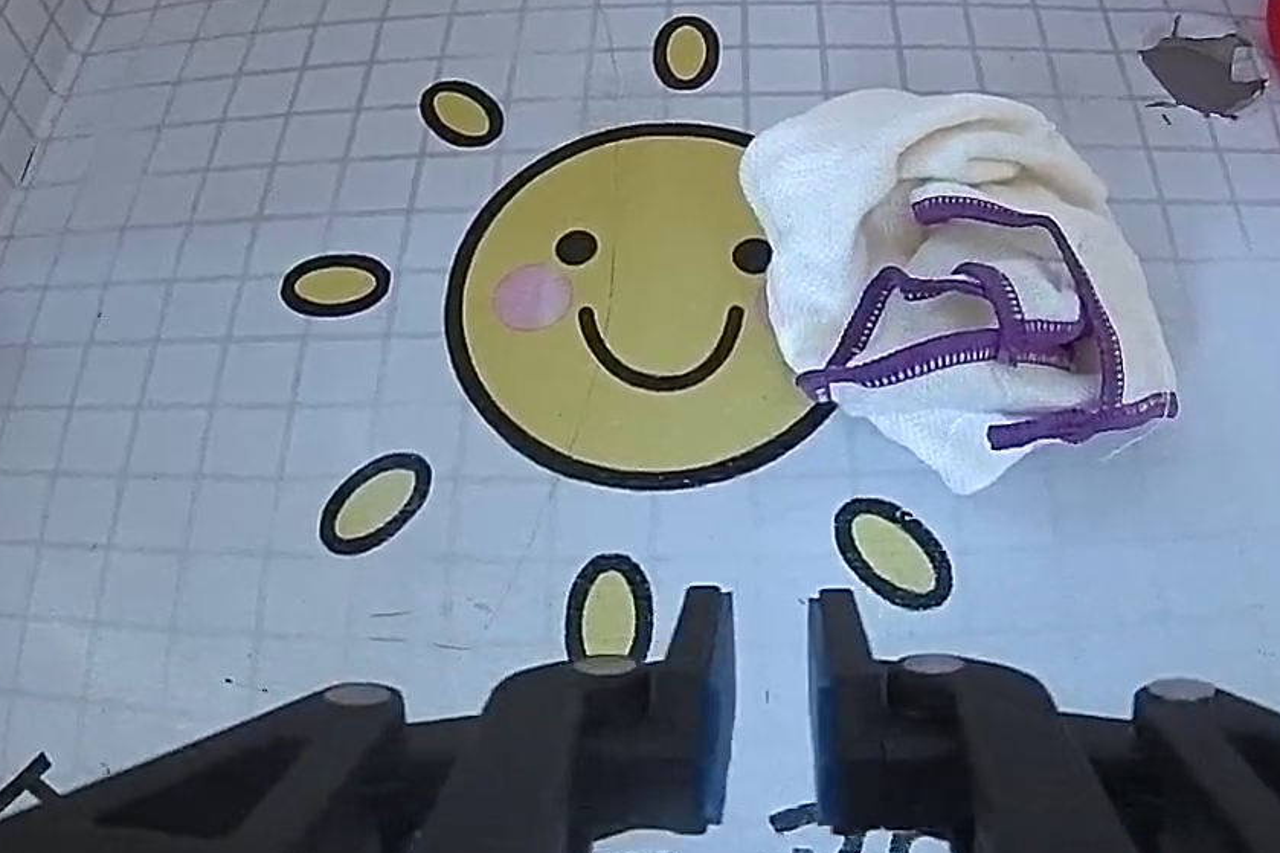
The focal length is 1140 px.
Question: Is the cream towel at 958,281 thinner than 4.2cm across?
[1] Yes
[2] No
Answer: 2

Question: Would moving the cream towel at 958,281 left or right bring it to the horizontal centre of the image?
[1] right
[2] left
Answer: 2

